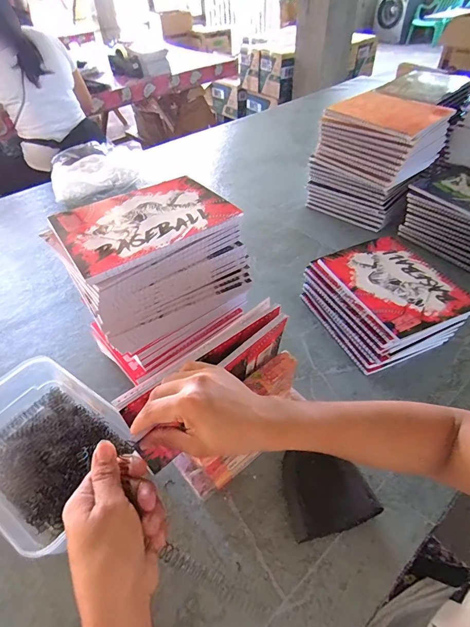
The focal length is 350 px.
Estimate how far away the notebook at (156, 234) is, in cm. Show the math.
Endpoints: (67, 252), (215, 192)
Physical span ≈ 19.6 cm
Span in the image = √((215 - 67)² + (252 - 192)²) = 160 px
Distance from the camera = focal length × physical span / span in the image = 350 × 19.6 / 160 = 42.9 cm
